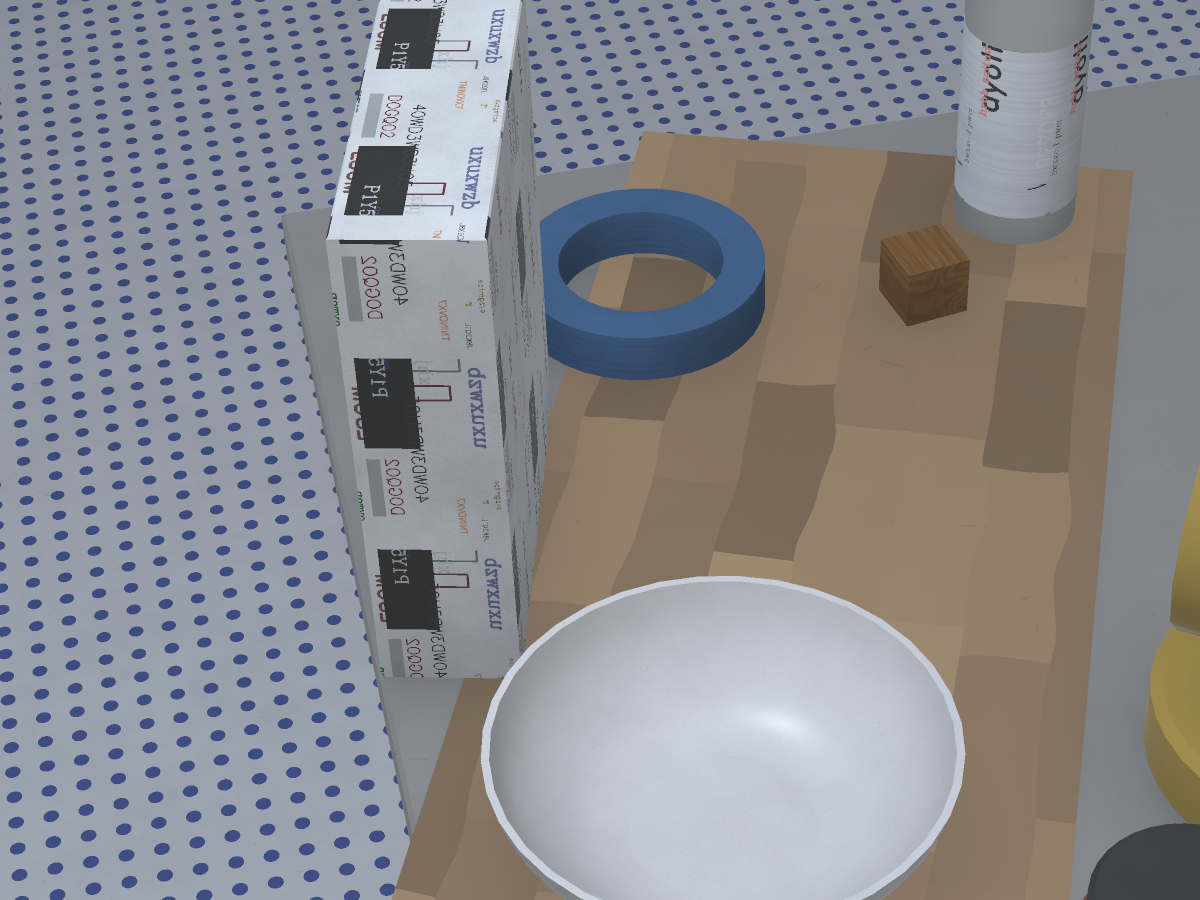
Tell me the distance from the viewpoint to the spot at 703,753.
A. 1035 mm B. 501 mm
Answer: A
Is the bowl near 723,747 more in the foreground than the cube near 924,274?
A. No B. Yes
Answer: B
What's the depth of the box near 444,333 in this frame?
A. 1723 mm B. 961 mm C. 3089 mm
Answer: B
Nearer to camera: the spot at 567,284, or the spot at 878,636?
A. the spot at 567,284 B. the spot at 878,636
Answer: B
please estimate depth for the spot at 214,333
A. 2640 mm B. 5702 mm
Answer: A
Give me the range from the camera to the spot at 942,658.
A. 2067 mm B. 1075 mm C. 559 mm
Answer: B
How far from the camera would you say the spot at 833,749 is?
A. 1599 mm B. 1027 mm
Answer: B
